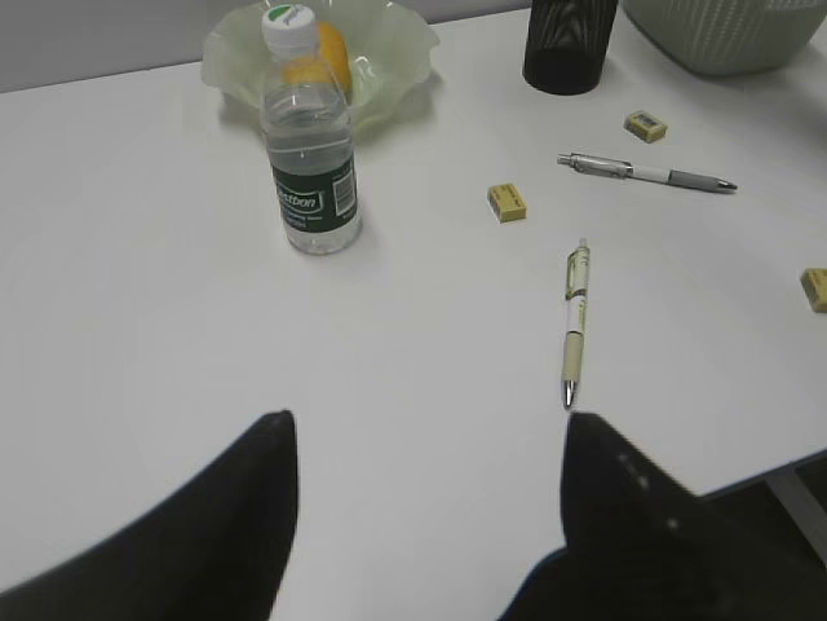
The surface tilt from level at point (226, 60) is 45 deg.
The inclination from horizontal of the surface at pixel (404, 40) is 54 deg.
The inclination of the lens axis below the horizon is 50 deg.
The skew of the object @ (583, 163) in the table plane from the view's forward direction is 72 deg.
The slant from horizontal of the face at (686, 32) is 85 deg.
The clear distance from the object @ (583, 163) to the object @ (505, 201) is 58 millimeters.
